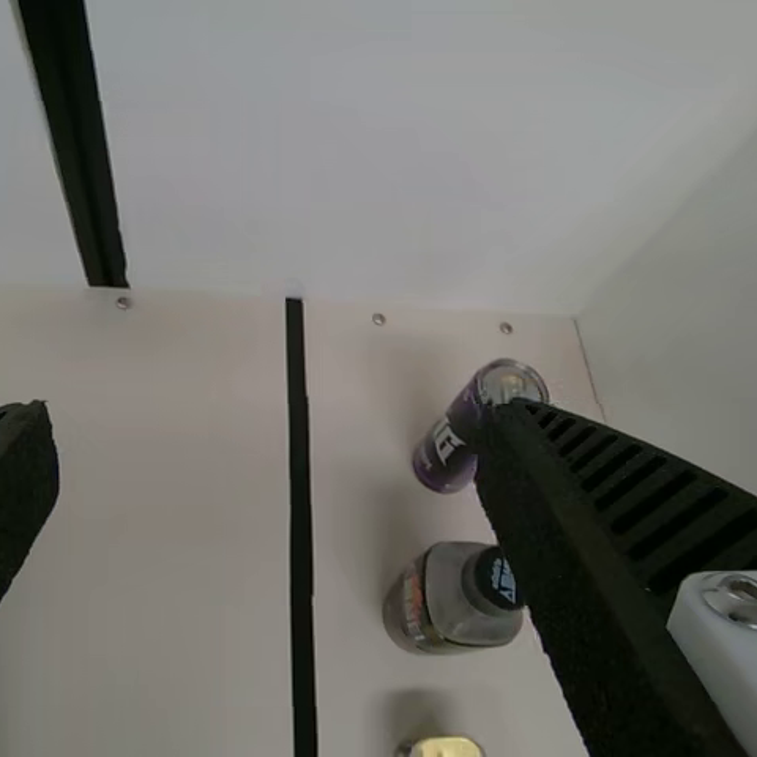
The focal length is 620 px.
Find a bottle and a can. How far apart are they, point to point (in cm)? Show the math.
Bottle: pixel (453, 603), depth ~ 38.6 cm
Can: pixel (445, 464), depth ~ 51.5 cm
Difference across the image ~ 7.3 cm
Depth difference = 51.5 - 38.6 = 12.9 cm
Distance = sqrt(difference across the image**2 + depth difference**2) = sqrt(7.3**2 + 12.9**2) = 14.8 cm
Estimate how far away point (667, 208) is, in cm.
54.6
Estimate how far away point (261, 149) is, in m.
0.47
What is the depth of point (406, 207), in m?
0.53
